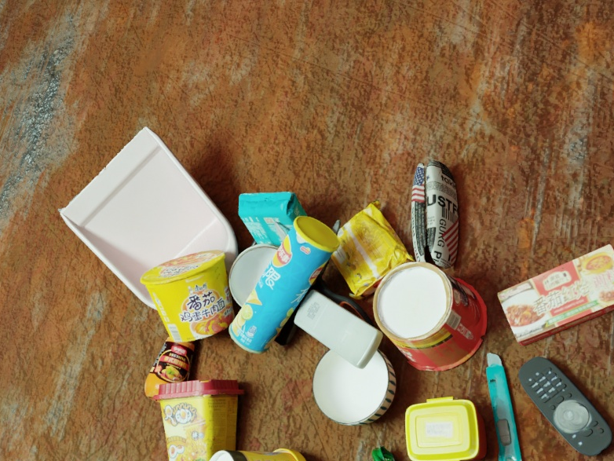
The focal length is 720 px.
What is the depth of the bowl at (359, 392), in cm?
100.1
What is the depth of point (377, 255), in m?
1.06
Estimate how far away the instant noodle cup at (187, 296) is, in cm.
113.3
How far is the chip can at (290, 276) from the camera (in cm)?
103.8
